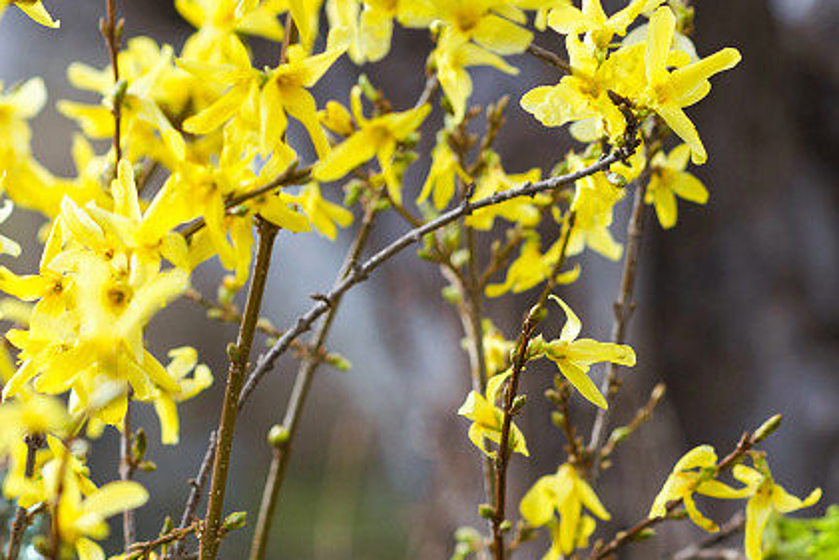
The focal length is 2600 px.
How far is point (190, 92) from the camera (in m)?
1.084
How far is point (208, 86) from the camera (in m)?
1.086
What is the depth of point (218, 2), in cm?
109.6
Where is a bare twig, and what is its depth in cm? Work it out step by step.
Pixel: (413, 242)
Edge pixels: (242, 393), (624, 142)
Size in the image = sqrt((624 - 242)^2 + (393 - 142)^2) = 457 px
Physical size: about 20.6 cm
Depth = focal length * physical size / size in the image = 2600 * 20.6 / 457 = 117.2 cm
